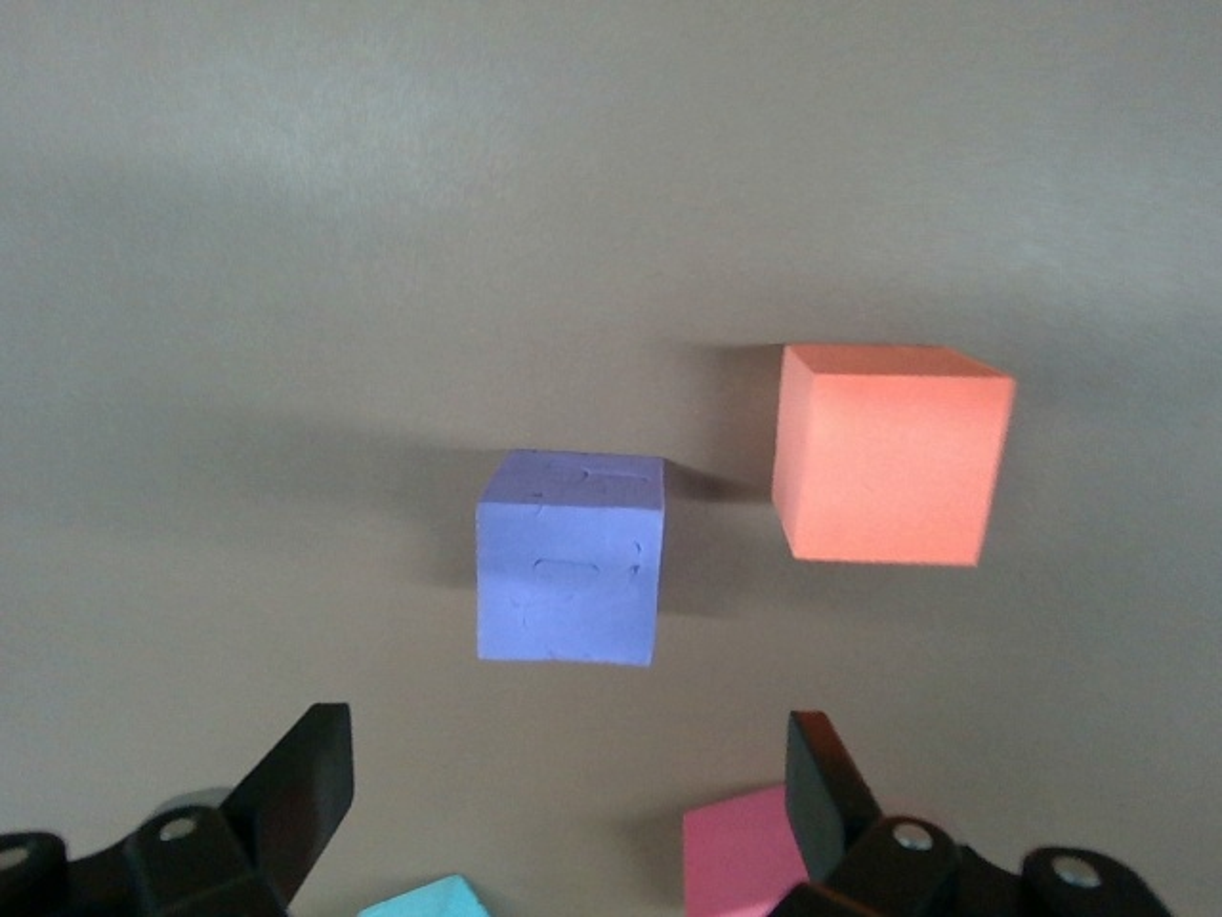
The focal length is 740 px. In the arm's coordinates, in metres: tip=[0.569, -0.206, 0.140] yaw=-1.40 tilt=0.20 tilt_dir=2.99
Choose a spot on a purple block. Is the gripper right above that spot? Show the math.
Purple block: at (566, 520)
Spot straight below the gripper: (602, 581)
Error right in the picture ≈ -0.011 m
Error up in the picture ≈ 0.022 m
Picture right, in the arm's axes = (cos(yaw), sin(yaw)) = (cos(-1.40), sin(-1.40)) = (0.170, -0.985)
Picture up, in the arm's axes = (-sin(yaw), cos(yaw)) = (0.985, 0.170)
Move = error right * picture right + error up * picture up = -0.011 * (0.170, -0.985) + 0.022 * (0.985, 0.170) = (0.020, 0.015) m
New position = tip + move = (0.569, -0.206) + (0.020, 0.015) = (0.589, -0.191) m
Distance to move = sqrt(0.020^2 + 0.015^2) = 0.025 m
Lined up (within 0.02 m)? 0.025 >= 0.02, so no
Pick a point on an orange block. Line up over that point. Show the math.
Orange block: at (888, 430)
Spot straight below the gripper: (602, 581)
Error right in the picture ≈ 0.089 m
Error up in the picture ≈ 0.052 m
Picture right, in the arm's axes = (cos(yaw), sin(yaw)) = (cos(-1.40), sin(-1.40)) = (0.170, -0.985)
Picture up, in the arm's axes = (-sin(yaw), cos(yaw)) = (0.985, 0.170)
Move = error right * picture right + error up * picture up = 0.089 * (0.170, -0.985) + 0.052 * (0.985, 0.170) = (0.066, -0.079) m
New position = tip + move = (0.569, -0.206) + (0.066, -0.079) = (0.635, -0.285) m
Distance to move = sqrt(0.066^2 + (-0.079)^2) = 0.103 m
Lined up already (within 0.02 m)? 0.103 >= 0.02, so no
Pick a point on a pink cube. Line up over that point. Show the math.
Pink cube: at (739, 849)
Spot straight below the gripper: (602, 581)
Error right in the picture ≈ 0.053 m
Error up in the picture ≈ -0.141 m
Picture right, in the arm's axes = (cos(yaw), sin(yaw)) = (cos(-1.40), sin(-1.40)) = (0.170, -0.985)
Picture up, in the arm's axes = (-sin(yaw), cos(yaw)) = (0.985, 0.170)
Move = error right * picture right + error up * picture up = 0.053 * (0.170, -0.985) + (-0.141) * (0.985, 0.170) = (-0.130, -0.076) m
New position = tip + move = (0.569, -0.206) + (-0.130, -0.076) = (0.439, -0.282) m
Distance to move = sqrt((-0.130)^2 + (-0.076)^2) = 0.151 m
Lined up already (within 0.02 m)? 0.151 >= 0.02, so no
